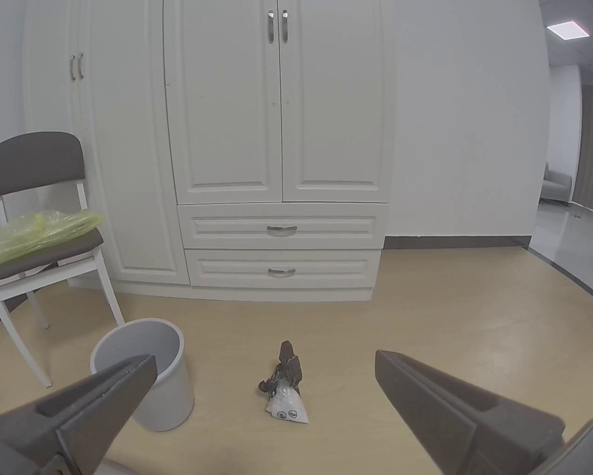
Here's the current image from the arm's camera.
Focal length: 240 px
**Question:** How far back from the lens is the spot at pixel [260, 231]? (in inches) Format: JSON
**Answer:** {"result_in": 35.1}

**Question:** What is the true 3D distance from the spot at pixel [260, 231] to the spot at pixel [173, 303]? (in inches) Format: JSON
**Answer:** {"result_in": 20.7}

**Question:** If I'm looking through this camera, how far away is the spot at pixel [59, 208]? (in inches) Format: JSON
**Answer:** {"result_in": 30.9}

**Question:** If I'm looking through this camera, how far away is the spot at pixel [99, 227]? (in inches) Format: JSON
**Answer:** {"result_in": 33.1}

